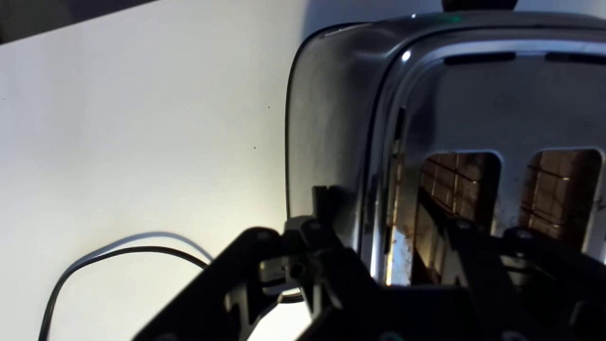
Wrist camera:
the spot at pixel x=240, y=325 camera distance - 98 mm.
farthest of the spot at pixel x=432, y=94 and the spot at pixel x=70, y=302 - The spot at pixel x=70, y=302.
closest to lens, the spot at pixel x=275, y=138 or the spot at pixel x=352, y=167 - The spot at pixel x=352, y=167.
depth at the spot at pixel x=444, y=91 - 129 mm.
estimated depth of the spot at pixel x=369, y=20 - 347 mm.
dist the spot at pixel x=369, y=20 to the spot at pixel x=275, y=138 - 151 mm.
